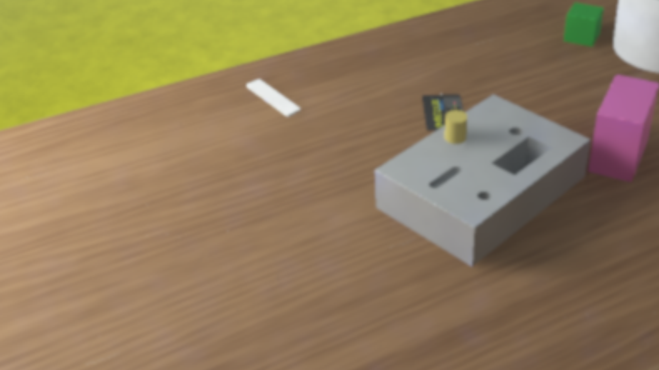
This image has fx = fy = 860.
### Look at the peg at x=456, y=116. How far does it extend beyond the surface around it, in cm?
around 3.1 cm

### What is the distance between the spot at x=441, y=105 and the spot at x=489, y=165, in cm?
around 22.1 cm

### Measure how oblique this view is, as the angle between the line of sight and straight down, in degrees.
around 52°

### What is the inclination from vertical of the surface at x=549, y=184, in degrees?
around 1°

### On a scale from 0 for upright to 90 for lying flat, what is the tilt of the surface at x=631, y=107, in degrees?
around 90°

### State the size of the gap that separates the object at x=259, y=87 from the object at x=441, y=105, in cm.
around 16.8 cm

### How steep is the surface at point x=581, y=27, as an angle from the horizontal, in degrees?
around 89°

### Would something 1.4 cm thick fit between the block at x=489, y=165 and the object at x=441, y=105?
yes

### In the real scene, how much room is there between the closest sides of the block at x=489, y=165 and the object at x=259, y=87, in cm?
around 22.0 cm

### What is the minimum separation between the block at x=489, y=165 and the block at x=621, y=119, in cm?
around 1.1 cm

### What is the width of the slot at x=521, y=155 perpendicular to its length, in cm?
around 3.4 cm

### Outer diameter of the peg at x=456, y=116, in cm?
around 2.6 cm

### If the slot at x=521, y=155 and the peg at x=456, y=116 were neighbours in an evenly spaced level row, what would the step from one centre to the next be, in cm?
around 8.3 cm

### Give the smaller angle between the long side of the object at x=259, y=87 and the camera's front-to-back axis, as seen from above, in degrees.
around 34°

